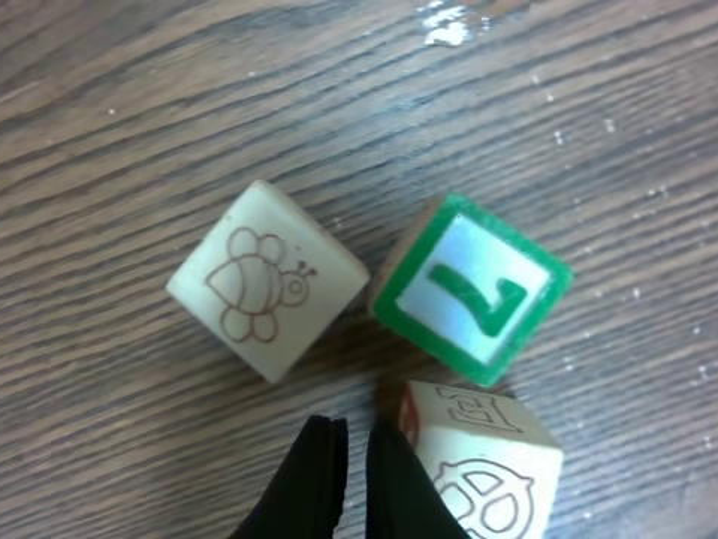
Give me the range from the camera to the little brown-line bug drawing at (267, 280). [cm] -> 9.6 centimeters
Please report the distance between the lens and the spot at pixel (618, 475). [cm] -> 13.1 centimeters
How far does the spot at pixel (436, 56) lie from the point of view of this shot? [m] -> 0.121 meters
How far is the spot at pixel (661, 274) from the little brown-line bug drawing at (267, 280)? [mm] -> 100 millimeters
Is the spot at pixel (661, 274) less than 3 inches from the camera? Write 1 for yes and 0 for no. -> 0
